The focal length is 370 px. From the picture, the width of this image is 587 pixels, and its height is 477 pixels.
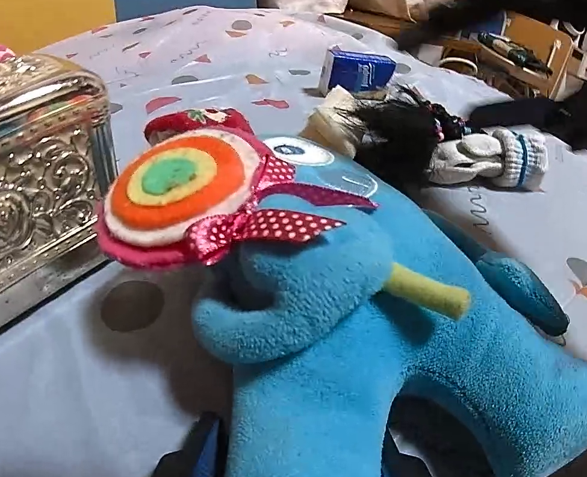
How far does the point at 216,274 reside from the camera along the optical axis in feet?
0.342

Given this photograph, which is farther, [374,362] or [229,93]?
[229,93]

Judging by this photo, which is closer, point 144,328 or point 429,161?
point 144,328

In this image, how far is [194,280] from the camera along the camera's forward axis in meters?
0.168

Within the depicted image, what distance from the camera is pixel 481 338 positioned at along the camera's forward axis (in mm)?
94

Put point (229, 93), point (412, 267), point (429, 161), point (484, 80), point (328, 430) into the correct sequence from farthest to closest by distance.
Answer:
point (484, 80) > point (229, 93) > point (429, 161) > point (412, 267) > point (328, 430)

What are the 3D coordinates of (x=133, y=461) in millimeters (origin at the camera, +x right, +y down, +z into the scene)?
(-55, 72, 99)

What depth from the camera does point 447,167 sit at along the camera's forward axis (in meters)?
0.260

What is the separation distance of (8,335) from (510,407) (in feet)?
0.675

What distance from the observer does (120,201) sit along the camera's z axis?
100 millimetres

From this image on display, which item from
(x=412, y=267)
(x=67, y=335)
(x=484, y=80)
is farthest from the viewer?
(x=484, y=80)

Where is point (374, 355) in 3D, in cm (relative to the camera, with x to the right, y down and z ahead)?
(2.2, 3.0, 9.2)

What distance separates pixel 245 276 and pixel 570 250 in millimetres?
254

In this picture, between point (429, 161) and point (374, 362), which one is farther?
point (429, 161)

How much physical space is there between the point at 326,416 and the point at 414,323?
36 millimetres

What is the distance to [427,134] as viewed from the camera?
25.8cm

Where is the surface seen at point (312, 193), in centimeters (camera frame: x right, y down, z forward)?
(0.6, -1.3, 10.7)

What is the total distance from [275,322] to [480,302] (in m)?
0.062

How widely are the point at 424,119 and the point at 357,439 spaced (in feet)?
0.832

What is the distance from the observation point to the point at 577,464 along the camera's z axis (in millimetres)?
102

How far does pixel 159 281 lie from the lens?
16.6 cm

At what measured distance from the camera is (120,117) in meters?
0.319

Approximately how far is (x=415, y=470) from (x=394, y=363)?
0.098 ft
